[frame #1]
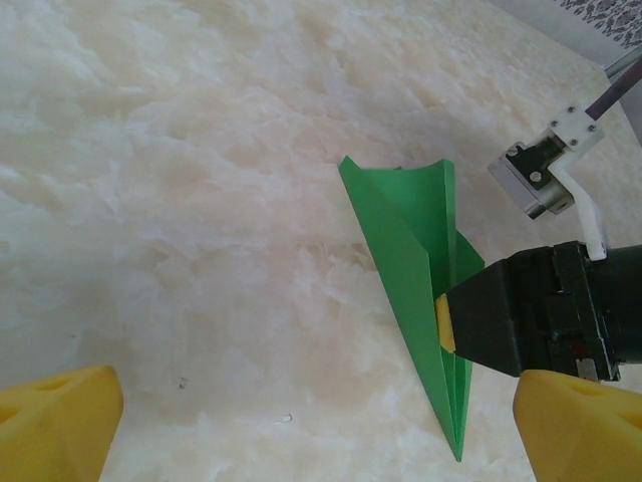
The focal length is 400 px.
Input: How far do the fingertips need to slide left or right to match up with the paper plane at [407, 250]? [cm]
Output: right: 5.6 cm
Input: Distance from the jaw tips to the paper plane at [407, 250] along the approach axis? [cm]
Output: 15.4 cm
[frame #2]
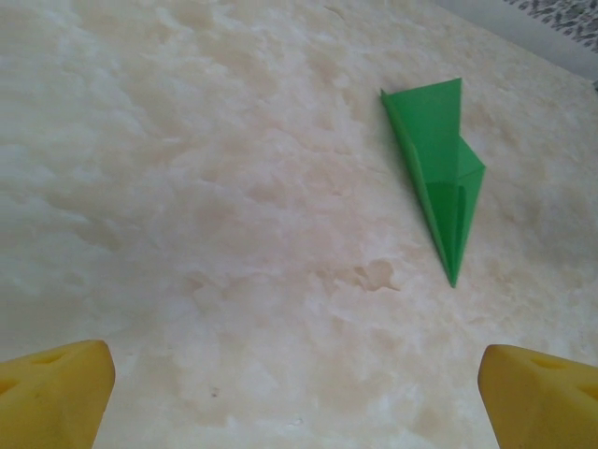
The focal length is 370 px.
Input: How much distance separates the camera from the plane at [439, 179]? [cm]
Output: 35.5 cm
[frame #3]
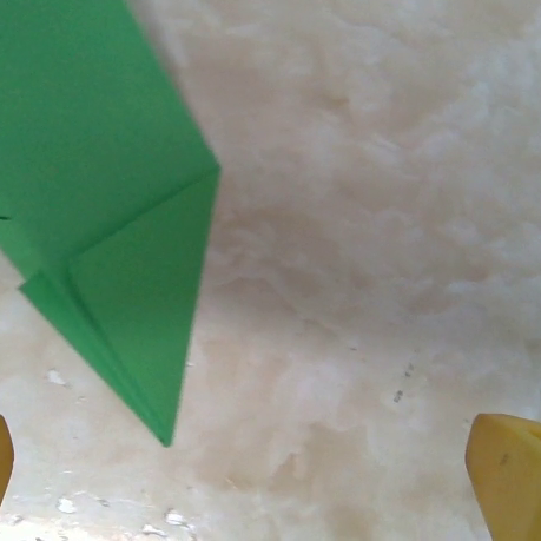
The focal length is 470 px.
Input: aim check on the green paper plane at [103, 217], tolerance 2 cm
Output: no
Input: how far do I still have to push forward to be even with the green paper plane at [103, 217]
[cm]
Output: 11.3 cm
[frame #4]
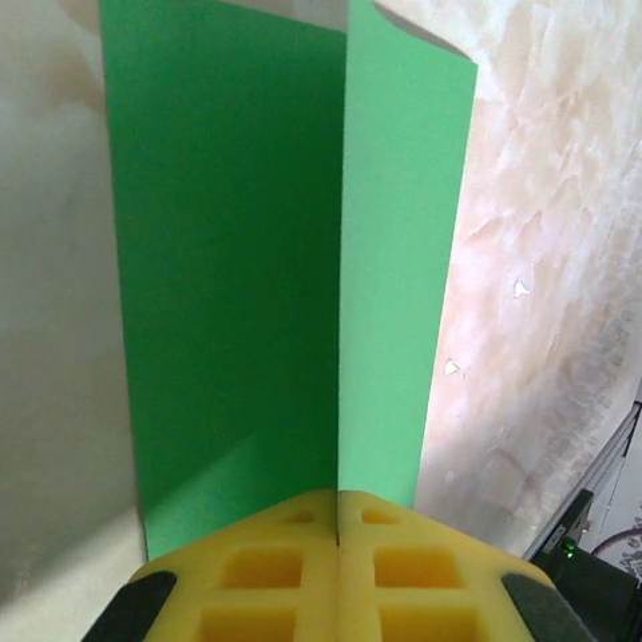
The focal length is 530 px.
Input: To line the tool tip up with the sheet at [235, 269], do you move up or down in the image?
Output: up
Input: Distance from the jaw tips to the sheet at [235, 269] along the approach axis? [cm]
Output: 1.7 cm
